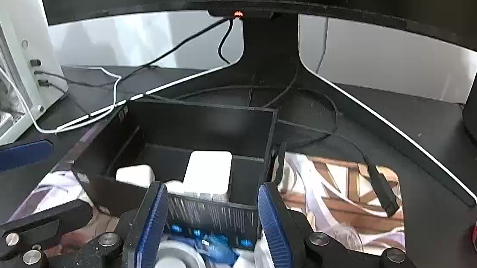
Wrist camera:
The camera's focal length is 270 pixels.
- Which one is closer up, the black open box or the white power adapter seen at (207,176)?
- the white power adapter
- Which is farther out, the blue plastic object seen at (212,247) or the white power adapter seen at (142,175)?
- the white power adapter
